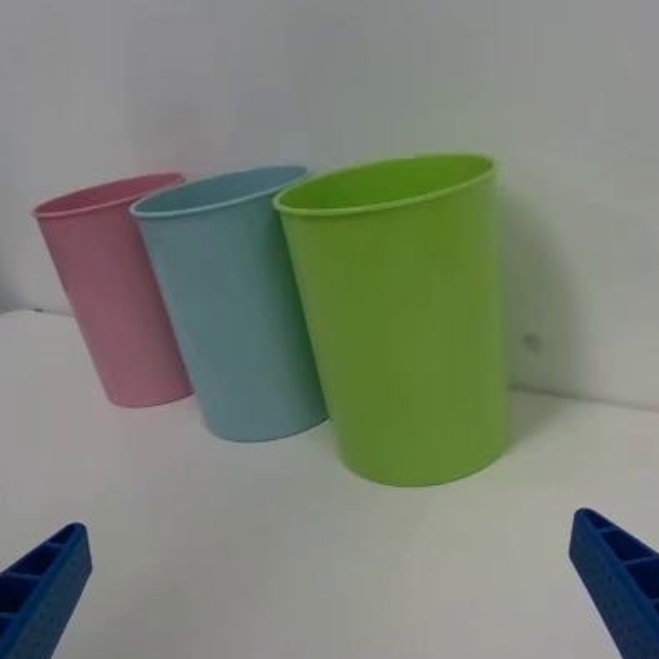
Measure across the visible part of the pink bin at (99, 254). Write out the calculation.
Physical span ≈ 25.8 cm
Opposite edges: (108, 182), (115, 402)
Span in the image = √((115 − 108)² + (402 − 182)²) = 220 px
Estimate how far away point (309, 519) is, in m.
0.50
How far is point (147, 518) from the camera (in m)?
0.54
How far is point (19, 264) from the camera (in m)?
1.07
